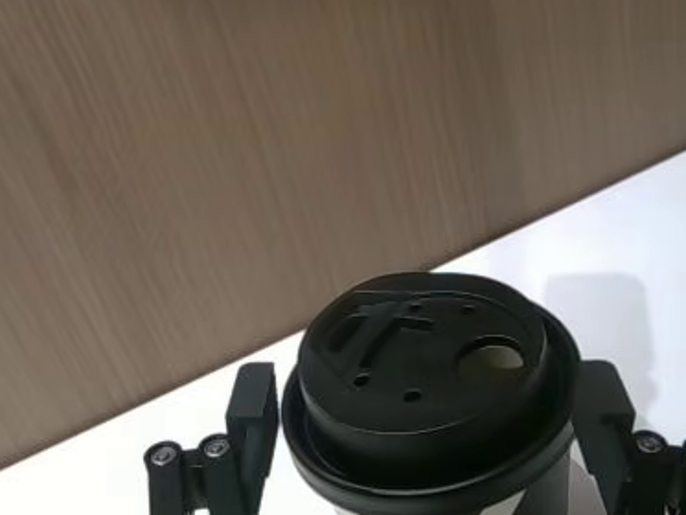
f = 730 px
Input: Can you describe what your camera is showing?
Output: A black-lidded cup sits between two black gripper fingers, with a white surface and a brown wood-grain panel behind it.
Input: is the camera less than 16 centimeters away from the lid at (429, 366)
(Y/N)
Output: N
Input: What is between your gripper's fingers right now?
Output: A cup with a black lid
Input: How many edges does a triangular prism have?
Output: Nine edges
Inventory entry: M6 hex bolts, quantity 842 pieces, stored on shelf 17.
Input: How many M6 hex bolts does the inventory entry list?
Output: The entry lists 842 pieces.
